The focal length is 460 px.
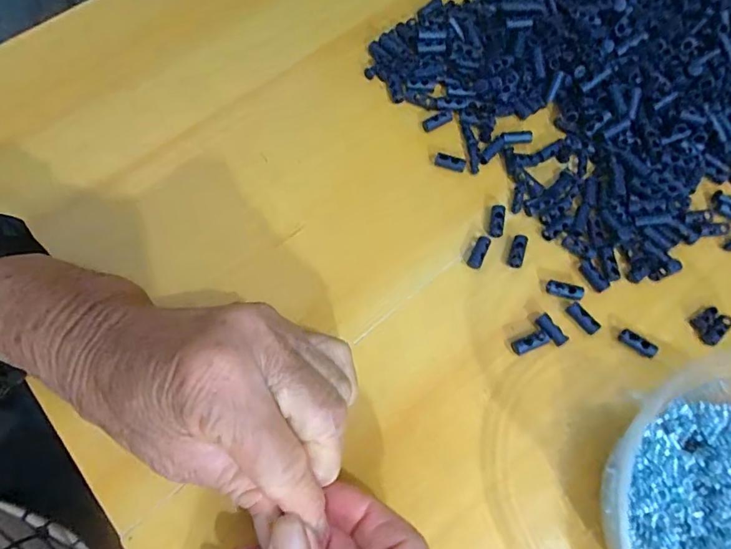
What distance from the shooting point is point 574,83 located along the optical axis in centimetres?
28.1

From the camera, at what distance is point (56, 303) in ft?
0.630

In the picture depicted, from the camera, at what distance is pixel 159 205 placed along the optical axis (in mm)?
263

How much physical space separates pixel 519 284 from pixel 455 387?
0.068 meters

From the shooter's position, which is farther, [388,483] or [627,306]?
[627,306]

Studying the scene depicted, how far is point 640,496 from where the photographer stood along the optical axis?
0.655 feet

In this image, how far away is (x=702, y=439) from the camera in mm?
211

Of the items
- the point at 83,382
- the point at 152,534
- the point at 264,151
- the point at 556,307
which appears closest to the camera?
the point at 83,382

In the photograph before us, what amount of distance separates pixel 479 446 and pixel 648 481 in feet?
0.239

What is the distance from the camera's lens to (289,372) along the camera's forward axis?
171 millimetres

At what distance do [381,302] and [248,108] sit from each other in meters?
0.150

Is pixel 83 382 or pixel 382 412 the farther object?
pixel 382 412

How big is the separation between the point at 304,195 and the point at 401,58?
11.1cm

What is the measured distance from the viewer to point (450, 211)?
26.8 cm

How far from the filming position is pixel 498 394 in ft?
0.770

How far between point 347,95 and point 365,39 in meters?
0.050

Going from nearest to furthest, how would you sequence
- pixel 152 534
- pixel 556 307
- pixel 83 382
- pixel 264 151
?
pixel 83 382 < pixel 152 534 < pixel 556 307 < pixel 264 151

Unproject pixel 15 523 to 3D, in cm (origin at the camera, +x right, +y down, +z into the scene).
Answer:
(-20.0, 14.2, 26.2)

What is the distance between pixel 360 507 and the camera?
0.608ft

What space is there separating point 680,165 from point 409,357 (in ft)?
0.641

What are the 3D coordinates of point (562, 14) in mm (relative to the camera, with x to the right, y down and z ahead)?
(126, -167, 295)

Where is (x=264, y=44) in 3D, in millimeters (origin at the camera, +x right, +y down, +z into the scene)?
(-66, -152, 303)

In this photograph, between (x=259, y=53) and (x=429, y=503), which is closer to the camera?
(x=429, y=503)
